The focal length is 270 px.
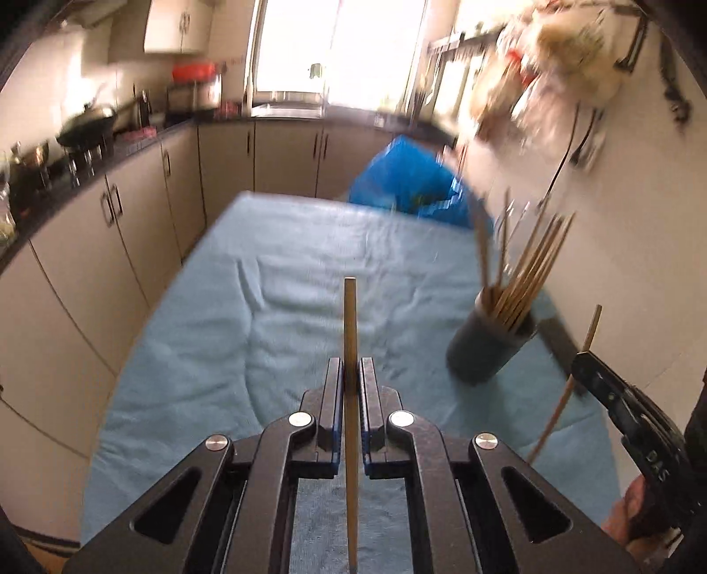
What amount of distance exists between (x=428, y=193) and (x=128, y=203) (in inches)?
44.86

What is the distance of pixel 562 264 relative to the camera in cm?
55.8

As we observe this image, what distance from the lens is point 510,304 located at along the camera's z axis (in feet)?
0.938

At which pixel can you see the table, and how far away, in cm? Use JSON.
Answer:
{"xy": [221, 309], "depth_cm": 32.3}

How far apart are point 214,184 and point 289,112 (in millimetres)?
614

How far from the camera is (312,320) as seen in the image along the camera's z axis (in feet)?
1.117

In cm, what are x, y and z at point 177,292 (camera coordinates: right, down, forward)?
(-24.4, -0.4, 32.6)

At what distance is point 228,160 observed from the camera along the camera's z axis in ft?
4.248

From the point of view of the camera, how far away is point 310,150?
4.240 ft

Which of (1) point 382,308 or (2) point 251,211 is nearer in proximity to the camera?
(1) point 382,308

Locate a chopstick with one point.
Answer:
(350,318)

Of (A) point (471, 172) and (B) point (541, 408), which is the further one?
(A) point (471, 172)

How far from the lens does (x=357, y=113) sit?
4.194 feet

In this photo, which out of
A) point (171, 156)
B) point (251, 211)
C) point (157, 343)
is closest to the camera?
point (157, 343)

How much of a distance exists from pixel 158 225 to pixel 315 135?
2.993 ft

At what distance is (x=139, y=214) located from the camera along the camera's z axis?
0.856 m

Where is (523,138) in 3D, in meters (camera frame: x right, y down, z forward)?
(0.595, -0.542, 0.682)

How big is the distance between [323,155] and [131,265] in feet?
3.591

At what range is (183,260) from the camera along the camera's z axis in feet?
4.500
